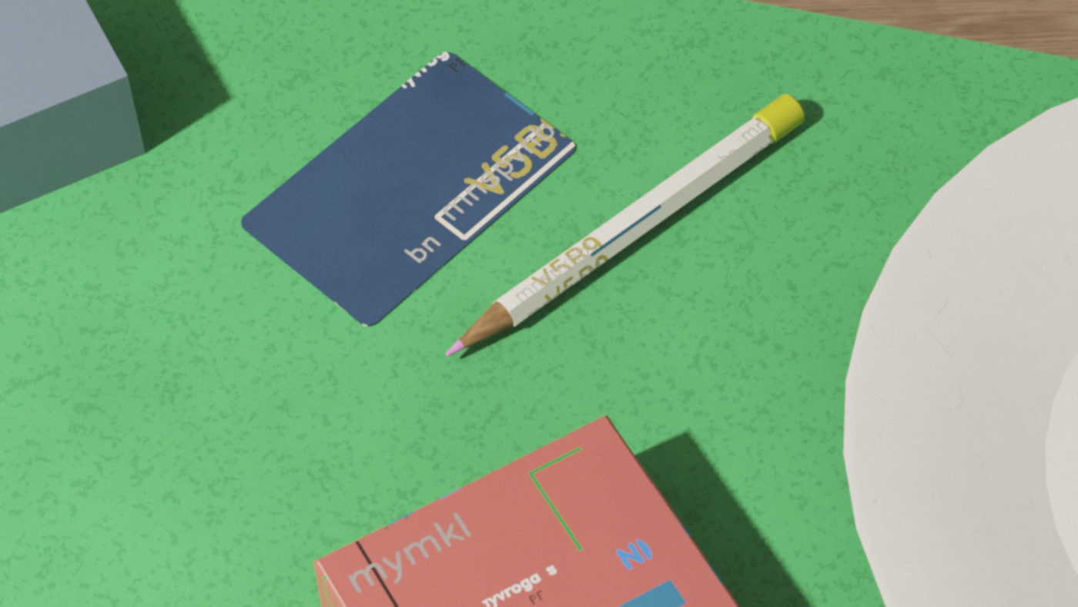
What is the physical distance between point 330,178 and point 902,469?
190 mm

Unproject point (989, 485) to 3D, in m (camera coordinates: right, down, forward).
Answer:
(0.118, 0.048, 0.739)

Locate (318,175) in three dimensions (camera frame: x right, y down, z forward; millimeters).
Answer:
(-64, -37, 810)

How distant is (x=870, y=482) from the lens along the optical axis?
728 mm

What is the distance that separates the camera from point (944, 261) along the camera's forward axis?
76.8 cm

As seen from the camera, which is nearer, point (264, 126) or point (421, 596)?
point (421, 596)

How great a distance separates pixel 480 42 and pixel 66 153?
0.128 metres

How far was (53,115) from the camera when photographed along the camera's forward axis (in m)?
0.784

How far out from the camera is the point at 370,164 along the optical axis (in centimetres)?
81.2

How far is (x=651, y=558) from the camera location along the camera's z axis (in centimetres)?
70.7

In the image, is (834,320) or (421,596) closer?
(421,596)

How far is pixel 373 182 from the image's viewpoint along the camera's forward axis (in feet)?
2.650

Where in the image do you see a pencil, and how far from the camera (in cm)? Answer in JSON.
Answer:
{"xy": [635, 220], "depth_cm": 78.8}

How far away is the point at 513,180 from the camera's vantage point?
80.7cm

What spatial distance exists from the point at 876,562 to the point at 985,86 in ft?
0.578

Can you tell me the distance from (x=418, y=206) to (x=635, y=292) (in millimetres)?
69

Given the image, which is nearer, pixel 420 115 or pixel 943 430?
pixel 943 430

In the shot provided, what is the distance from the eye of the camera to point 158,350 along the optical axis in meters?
0.778
